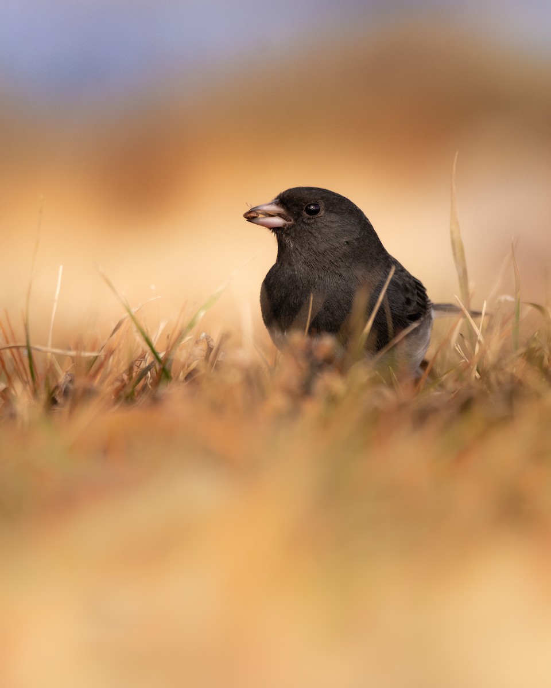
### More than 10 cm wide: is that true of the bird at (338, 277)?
No.

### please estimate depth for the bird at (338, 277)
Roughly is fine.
I'd estimate 49 cm.

